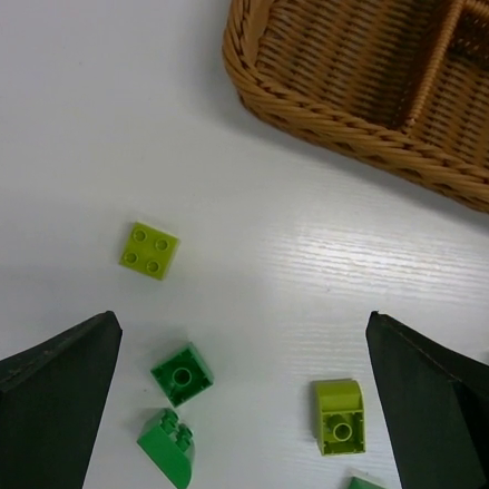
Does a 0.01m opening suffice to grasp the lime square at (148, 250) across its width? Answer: No
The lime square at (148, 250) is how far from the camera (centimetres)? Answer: The depth is 29.7cm.
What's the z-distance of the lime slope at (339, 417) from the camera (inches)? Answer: Its depth is about 12.2in.
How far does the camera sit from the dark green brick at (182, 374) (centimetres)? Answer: About 30.2cm from the camera.
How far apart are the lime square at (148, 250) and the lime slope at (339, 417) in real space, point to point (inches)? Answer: Just about 7.0in.
